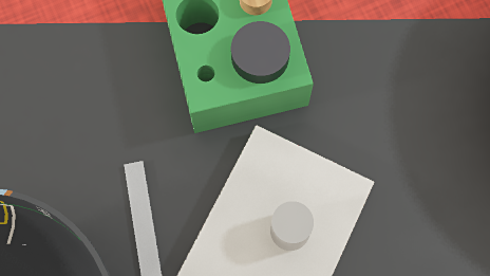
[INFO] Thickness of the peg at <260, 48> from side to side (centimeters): 4 cm
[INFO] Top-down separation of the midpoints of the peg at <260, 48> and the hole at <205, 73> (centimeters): 4 cm
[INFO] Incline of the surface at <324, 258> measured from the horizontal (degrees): 0°
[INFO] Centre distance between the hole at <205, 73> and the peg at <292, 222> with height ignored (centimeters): 11 cm
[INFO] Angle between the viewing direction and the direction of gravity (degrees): 17°
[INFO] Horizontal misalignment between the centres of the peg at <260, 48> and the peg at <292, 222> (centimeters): 11 cm
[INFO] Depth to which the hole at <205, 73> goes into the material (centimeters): 2 cm
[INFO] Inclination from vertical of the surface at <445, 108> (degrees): 90°
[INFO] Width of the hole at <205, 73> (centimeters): 1 cm
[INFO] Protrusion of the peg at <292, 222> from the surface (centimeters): 3 cm
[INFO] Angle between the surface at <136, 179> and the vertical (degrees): 90°
